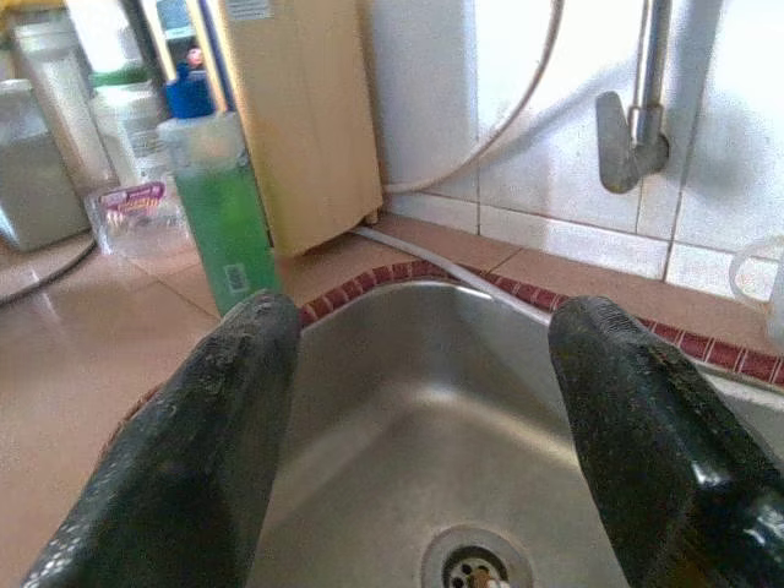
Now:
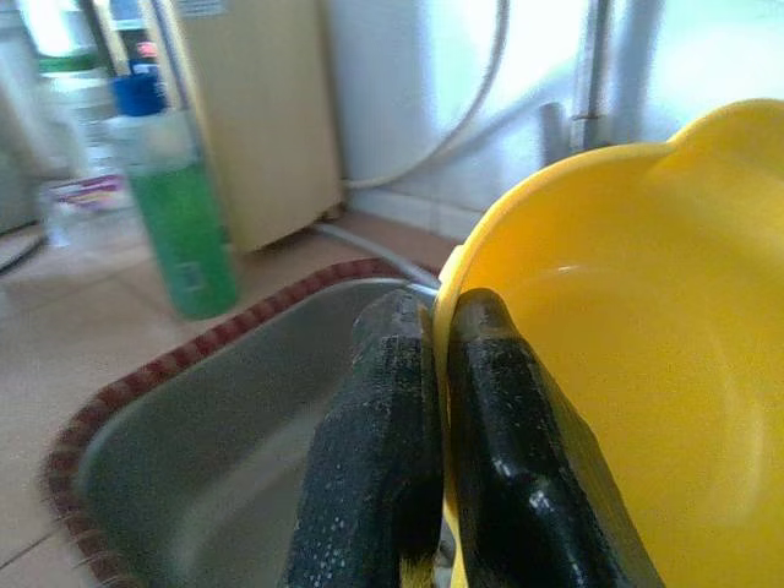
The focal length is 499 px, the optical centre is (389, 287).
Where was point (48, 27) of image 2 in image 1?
[99, 45]
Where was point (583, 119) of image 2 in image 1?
[642, 108]
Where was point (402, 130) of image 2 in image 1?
[445, 131]
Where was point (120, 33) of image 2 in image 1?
[168, 43]
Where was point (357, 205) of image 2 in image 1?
[395, 209]
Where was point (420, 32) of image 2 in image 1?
[465, 30]
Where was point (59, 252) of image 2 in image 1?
[105, 260]
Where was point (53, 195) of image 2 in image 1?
[103, 203]
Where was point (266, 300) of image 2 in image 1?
[312, 302]
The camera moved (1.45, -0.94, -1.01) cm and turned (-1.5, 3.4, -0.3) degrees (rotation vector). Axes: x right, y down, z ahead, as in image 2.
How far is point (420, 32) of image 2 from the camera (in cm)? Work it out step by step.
Match in image 1: (465, 30)
Lens distortion: small
With the camera's turn undone = (465, 30) rotated by (1.5, -3.4, 0.3) degrees = (437, 16)
Shift in x = 437 - 420 = 17 px
Pixels from centre = 437 - 389 = 48 px
Depth = (focal length × move right - pixels from centre × move ahead) / shift = (499 × 1.45 - 48 × (-1.01)) / 17 = (723.55 - (-48.48)) / 17 = 772.03 / 17 = 45.4 cm
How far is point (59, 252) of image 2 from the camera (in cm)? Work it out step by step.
Match in image 1: (105, 260)
Lens distortion: small
With the camera's turn undone = (105, 260) rotated by (1.5, -3.4, 0.3) degrees = (64, 244)
Shift in y = 244 - 252 = -8 px, too small to triangulate
Depth by eye ≈ 57.8 cm
